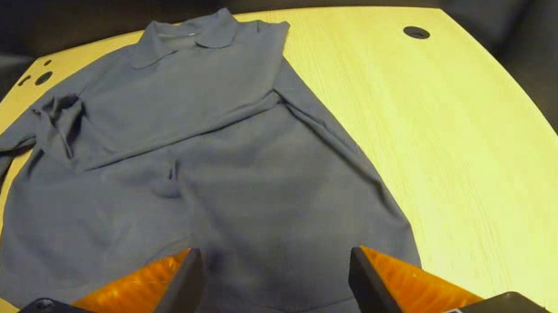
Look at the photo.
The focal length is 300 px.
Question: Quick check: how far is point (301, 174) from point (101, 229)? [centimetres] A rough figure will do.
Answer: I get 23 cm.

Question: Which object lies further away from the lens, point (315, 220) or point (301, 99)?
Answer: That's point (301, 99).

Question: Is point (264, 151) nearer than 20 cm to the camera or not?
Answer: no

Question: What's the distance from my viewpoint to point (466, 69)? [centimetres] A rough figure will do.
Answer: The camera is 42 cm from point (466, 69).

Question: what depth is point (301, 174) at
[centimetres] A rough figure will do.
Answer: About 31 cm from the camera.

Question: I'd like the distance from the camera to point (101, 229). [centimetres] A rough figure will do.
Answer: About 27 cm.

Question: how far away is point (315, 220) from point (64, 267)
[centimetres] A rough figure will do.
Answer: Around 28 cm.

